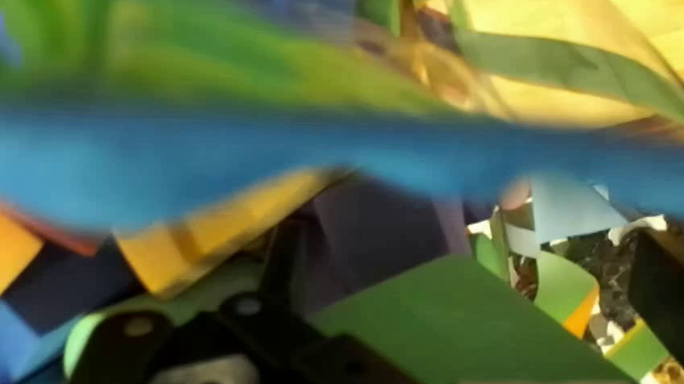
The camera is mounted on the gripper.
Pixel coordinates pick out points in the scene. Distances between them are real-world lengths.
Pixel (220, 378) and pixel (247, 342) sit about 0.8 cm from each other.
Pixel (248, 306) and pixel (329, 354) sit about 2.7 cm from each other.
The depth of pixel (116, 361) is 9.8 cm.
